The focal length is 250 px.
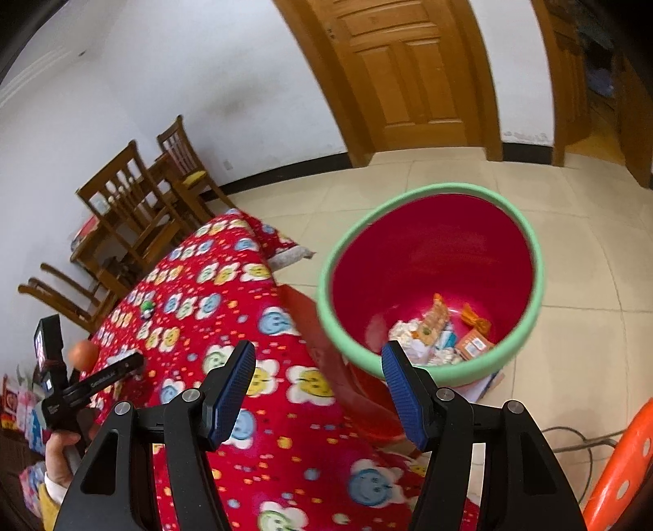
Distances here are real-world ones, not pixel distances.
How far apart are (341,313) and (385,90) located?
1.584m

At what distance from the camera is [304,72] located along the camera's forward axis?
3.670 feet

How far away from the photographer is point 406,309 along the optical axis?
0.435 m

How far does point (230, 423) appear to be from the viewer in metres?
0.076

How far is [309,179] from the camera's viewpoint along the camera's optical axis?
1.742m

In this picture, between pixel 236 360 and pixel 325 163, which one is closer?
pixel 236 360

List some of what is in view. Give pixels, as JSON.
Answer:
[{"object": "orange stool", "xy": [620, 474]}]

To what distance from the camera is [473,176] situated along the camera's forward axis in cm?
108.9

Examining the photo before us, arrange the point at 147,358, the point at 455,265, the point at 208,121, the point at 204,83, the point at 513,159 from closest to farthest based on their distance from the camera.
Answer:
1. the point at 147,358
2. the point at 455,265
3. the point at 513,159
4. the point at 204,83
5. the point at 208,121

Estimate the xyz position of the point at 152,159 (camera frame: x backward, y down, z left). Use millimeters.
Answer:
(-2178, -1372, 1925)

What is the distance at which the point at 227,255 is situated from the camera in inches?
13.54

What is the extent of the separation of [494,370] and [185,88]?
2.350m

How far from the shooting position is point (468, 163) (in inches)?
45.91

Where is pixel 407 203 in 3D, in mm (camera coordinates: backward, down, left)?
(-312, -101, -115)

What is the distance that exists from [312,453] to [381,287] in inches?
11.28

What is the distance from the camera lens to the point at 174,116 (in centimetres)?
162.3

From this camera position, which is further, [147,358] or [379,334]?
[379,334]

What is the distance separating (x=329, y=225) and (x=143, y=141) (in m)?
2.490
